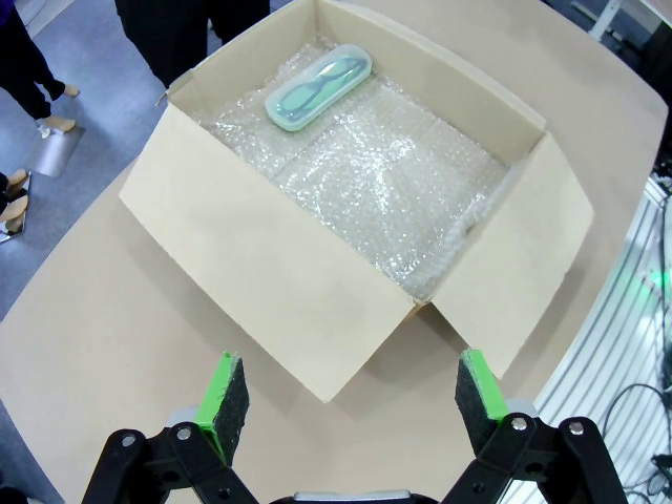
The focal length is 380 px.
How far off is the mint case at (318, 88) from whoever took this picture? Use centimetres.

45.9 centimetres

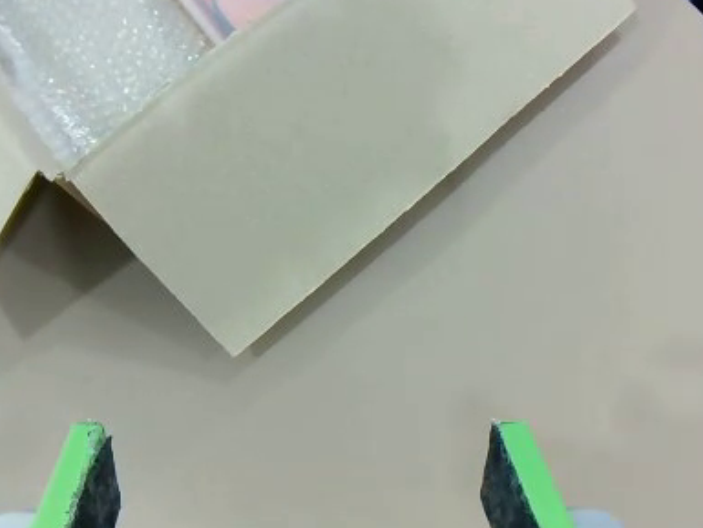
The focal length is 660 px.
How far off is the point at (512, 311) from whoever took this picture? Use centimetres.

36.9 centimetres

